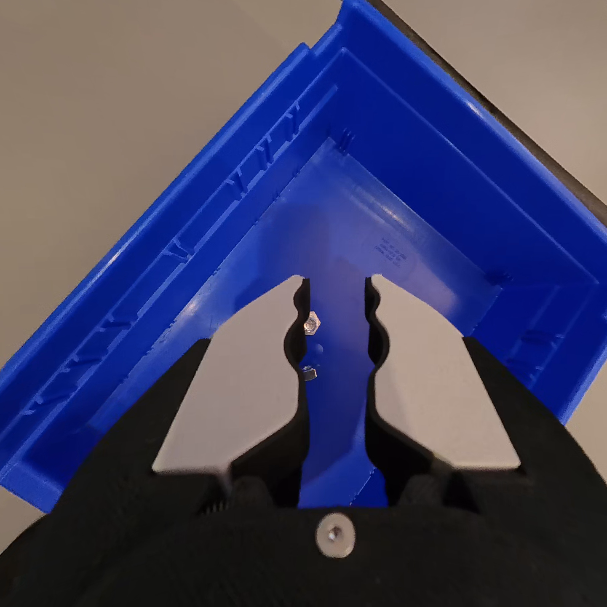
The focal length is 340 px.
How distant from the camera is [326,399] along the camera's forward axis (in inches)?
9.90

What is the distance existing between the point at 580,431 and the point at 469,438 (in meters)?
0.300

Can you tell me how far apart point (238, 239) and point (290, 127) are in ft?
0.276

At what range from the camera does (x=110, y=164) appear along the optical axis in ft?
0.804

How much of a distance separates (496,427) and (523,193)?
0.160 meters

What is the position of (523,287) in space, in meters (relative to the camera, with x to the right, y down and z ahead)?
(0.166, -0.012, 0.236)

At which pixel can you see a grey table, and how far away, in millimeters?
(68, 69), 243 millimeters

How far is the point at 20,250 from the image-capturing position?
24.2 cm

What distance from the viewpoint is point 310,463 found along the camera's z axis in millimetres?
251

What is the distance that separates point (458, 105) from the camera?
0.159 meters

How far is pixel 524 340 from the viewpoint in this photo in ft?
0.674

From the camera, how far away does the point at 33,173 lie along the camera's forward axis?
0.242 metres

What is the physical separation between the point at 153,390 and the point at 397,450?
0.057 meters

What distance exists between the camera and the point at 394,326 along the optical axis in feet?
0.320

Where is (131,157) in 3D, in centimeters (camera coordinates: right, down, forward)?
(-11.5, -10.0, 24.6)
